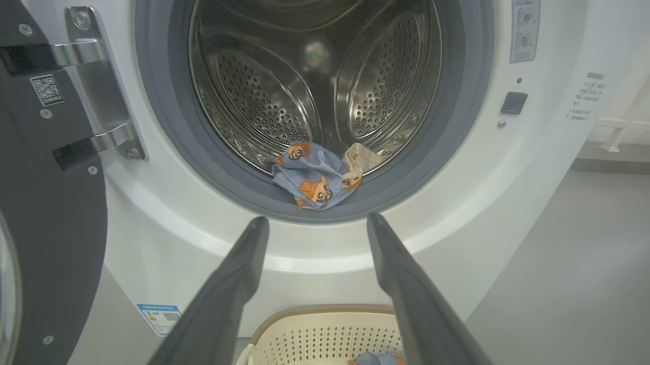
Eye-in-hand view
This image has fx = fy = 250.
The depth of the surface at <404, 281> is 76 millimeters.
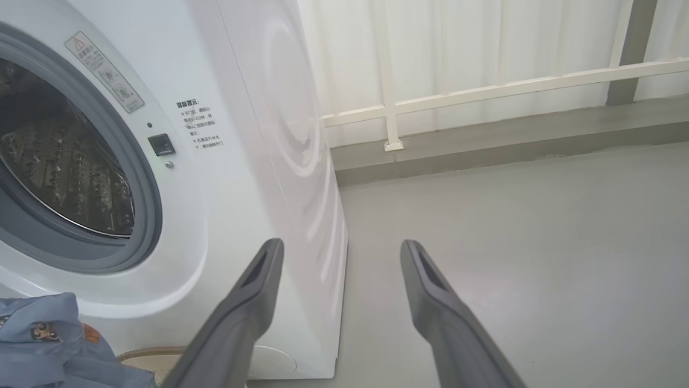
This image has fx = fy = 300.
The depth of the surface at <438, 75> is 1147 millimeters.
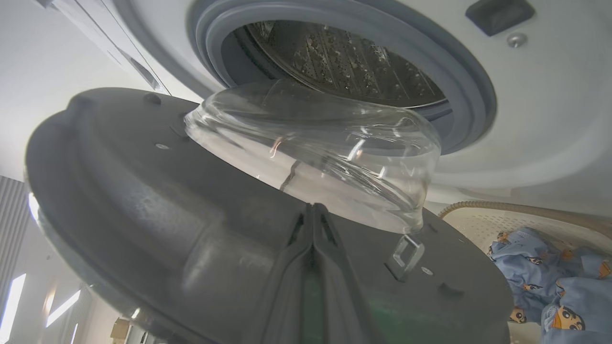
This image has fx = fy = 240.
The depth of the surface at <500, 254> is 421 millimeters.
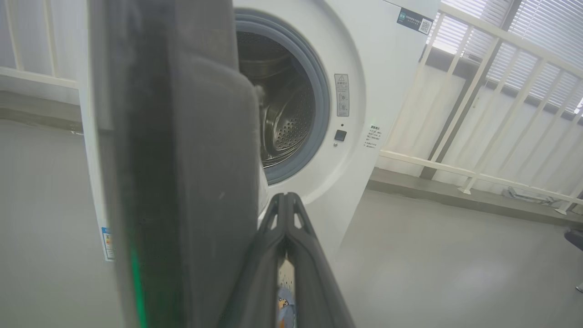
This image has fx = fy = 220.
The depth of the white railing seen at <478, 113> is 1477 millimeters.
